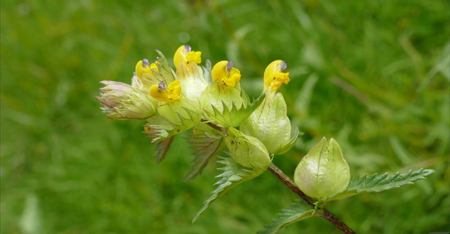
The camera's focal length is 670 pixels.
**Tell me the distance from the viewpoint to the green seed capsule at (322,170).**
15.0 cm.

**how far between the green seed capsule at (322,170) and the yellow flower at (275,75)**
2.6 cm.

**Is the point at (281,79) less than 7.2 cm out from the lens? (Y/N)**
N.

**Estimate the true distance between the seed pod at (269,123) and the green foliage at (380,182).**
2.9 cm.

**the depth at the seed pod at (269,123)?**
15.4 cm.

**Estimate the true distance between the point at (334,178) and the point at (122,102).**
5.1 cm.

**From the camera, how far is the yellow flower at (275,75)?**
16.0 cm.

